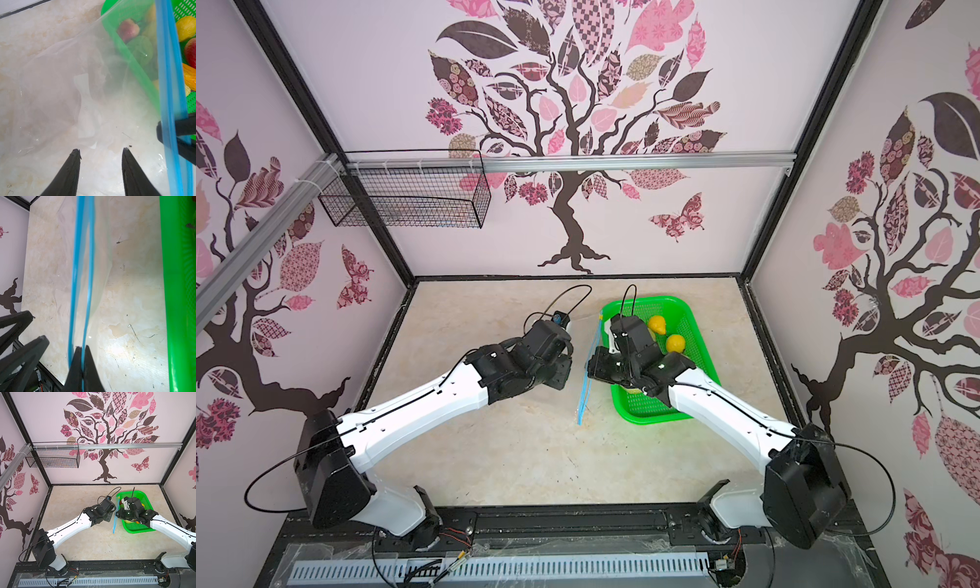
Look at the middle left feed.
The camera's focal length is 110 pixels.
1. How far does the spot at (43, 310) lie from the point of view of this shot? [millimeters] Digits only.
431
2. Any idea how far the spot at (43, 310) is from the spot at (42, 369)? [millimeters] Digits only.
208
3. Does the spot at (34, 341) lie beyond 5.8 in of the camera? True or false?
False
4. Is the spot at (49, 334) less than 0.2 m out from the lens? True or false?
False
